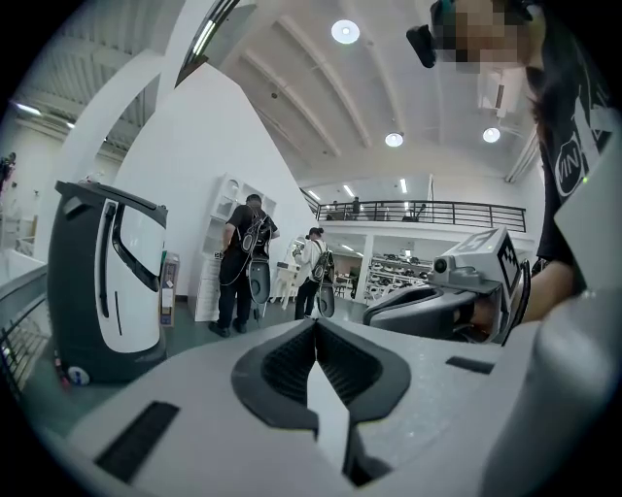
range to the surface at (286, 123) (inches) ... 196.1
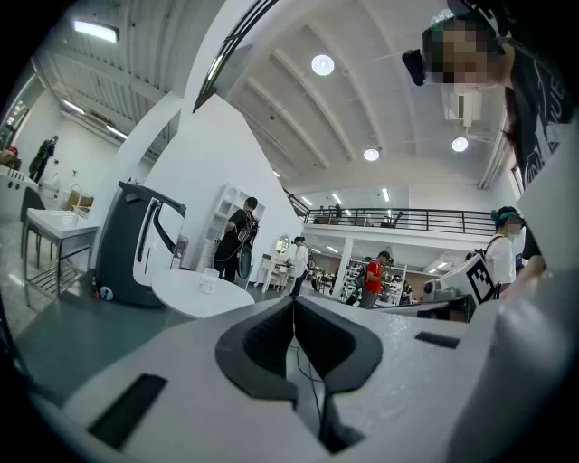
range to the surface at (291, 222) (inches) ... 162.5
